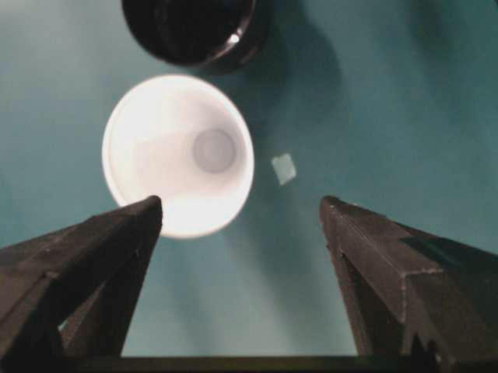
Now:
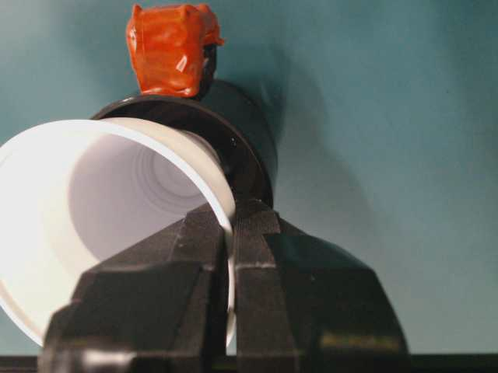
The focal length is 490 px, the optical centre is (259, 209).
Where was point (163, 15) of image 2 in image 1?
out of view
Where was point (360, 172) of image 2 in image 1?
[333, 38]
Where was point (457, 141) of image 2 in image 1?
[405, 12]
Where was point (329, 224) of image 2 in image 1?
[310, 81]
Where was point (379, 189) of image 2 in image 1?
[348, 51]
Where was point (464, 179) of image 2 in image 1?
[413, 42]
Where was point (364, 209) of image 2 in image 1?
[337, 68]
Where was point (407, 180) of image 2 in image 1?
[369, 44]
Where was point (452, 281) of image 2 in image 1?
[410, 133]
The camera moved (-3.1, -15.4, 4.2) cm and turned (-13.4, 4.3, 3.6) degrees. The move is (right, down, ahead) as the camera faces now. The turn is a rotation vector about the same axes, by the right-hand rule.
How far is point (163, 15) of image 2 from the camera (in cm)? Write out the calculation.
Match in image 1: out of view, so can't triangulate
Depth by eye ≈ 14.2 cm
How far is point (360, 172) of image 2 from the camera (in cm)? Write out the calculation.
Match in image 1: (333, 38)
Lens distortion: small
Corrected for the turn = (333, 38) rotated by (13.4, -4.3, -3.6) degrees = (286, -106)
Shift in y = -106 - 172 = -278 px
Pixels from centre = -106 - 209 = -315 px
Depth = (focal length · move down - pixels from centre · move ahead) / shift = (490 · (-15.4) - (-315) · 4.2) / (-278) = (-7546 - (-1323)) / (-278) = -6223 / (-278) = 22.4 cm
